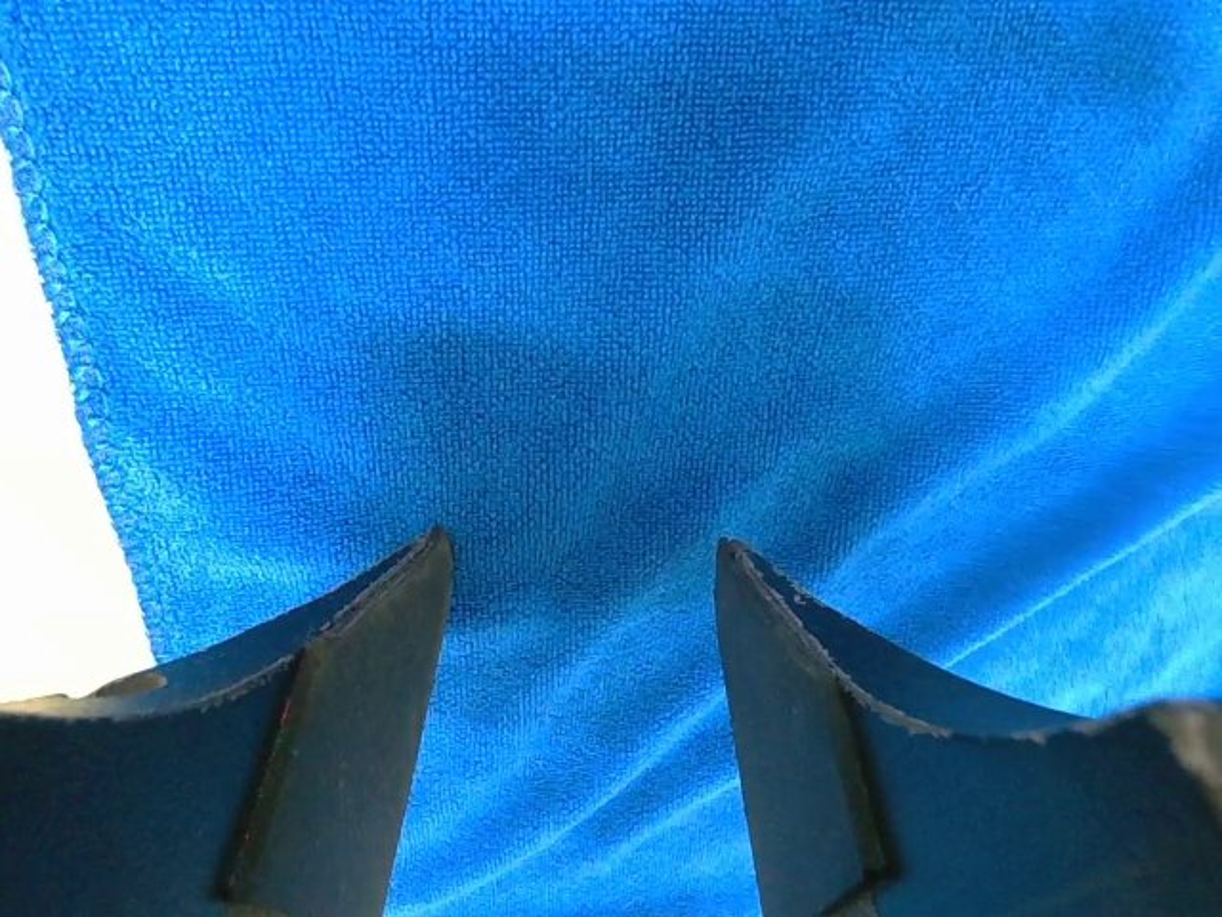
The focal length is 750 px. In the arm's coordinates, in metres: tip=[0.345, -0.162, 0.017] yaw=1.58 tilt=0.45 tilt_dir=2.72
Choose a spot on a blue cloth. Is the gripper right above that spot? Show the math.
Blue cloth: pixel (600, 287)
Spot straight below the gripper: (575, 539)
Gap right in the picture ≈ 0.004 m
Gap up in the picture ≈ 0.052 m
Picture right, in the arm's axes = (cos(yaw), sin(yaw)) = (cos(1.58), sin(1.58)) = (-0.009, 1.000)
Picture up, in the arm's axes = (-sin(yaw), cos(yaw)) = (-1.000, -0.009)
Move = gap right × picture right + gap up × picture up = 0.004 × (-0.009, 1.000) + 0.052 × (-1.000, -0.009) = (-0.052, 0.004) m
Target = tip + move = (0.345, -0.162) + (-0.052, 0.004) = (0.293, -0.158) m
Length of the move = √((-0.052)² + 0.004²) = 0.052 m
Lined up (within 0.02 m)? 0.052 ≥ 0.02, so no
